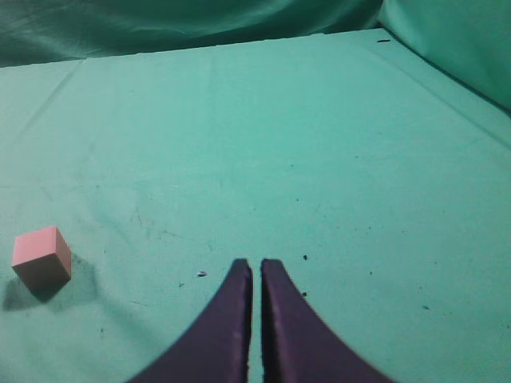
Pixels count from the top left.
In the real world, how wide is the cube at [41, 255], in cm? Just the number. 4.4
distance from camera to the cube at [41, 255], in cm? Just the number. 28.1
